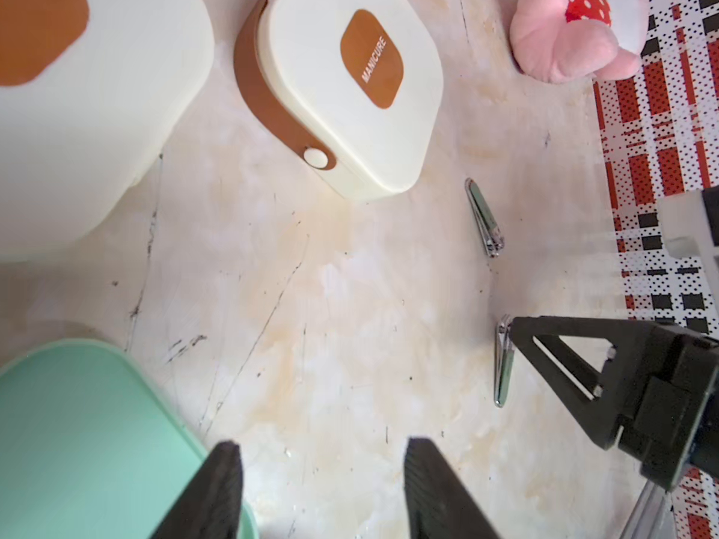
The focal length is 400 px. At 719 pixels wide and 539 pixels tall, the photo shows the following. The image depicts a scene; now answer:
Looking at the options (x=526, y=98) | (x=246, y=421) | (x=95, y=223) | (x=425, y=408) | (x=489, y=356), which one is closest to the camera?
(x=95, y=223)

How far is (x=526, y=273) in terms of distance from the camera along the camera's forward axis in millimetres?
363

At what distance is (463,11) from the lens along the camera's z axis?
1.039 feet

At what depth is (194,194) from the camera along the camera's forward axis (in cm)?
14.9

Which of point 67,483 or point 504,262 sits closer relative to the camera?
point 67,483

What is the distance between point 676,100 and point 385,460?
2.059 ft

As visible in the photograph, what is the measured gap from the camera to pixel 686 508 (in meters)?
0.635

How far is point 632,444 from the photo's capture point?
23.2 centimetres

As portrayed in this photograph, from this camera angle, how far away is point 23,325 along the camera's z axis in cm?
11.0

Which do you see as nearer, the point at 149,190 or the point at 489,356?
the point at 149,190

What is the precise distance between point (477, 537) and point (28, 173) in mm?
119

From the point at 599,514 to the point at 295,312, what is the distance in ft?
1.367

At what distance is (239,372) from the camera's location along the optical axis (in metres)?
0.161

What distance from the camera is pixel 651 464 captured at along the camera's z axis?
22.0 centimetres

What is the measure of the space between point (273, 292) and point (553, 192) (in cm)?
35.2

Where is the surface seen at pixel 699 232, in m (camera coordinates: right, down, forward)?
(0.183, -0.020, 0.239)

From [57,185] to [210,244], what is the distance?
2.46 inches

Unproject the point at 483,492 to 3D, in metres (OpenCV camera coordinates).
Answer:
(0.078, 0.134, 0.287)

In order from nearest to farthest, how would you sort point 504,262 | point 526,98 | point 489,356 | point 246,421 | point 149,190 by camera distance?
point 149,190, point 246,421, point 489,356, point 504,262, point 526,98

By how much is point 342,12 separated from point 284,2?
0.111ft

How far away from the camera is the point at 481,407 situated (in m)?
0.293

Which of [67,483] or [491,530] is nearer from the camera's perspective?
[491,530]

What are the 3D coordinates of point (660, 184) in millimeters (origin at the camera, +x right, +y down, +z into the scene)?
(416, -114, 603)
